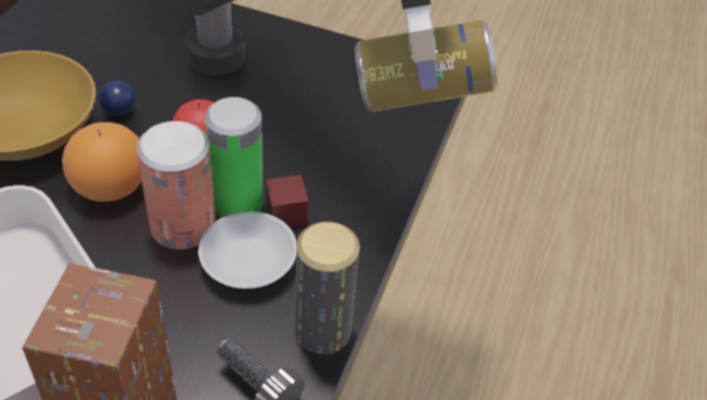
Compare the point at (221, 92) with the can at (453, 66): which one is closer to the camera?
The can at (453, 66) is closest.

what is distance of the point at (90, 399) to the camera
Close to 62.1 centimetres.

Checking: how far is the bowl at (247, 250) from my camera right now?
About 89.5 centimetres from the camera.

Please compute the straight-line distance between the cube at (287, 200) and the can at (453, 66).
Close to 23.7 centimetres.

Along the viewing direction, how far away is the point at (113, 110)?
About 99.7 centimetres.

